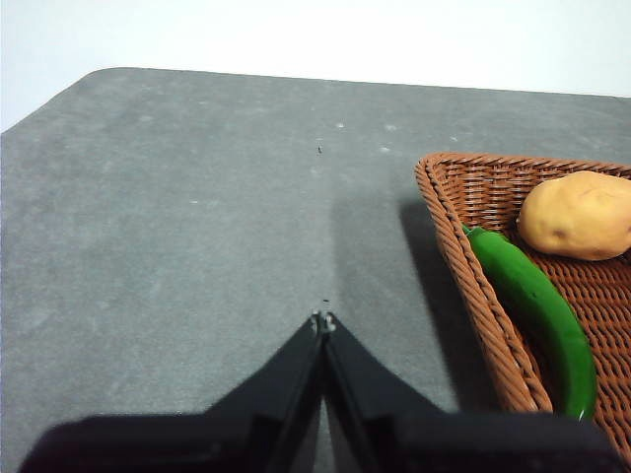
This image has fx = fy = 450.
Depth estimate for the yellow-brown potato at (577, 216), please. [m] 0.306 m
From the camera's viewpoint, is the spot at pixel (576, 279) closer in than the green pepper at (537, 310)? no
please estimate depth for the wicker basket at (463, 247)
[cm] 25.5 cm
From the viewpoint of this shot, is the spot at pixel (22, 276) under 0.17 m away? no
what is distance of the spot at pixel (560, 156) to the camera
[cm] 54.2 cm
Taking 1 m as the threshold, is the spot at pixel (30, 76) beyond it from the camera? no
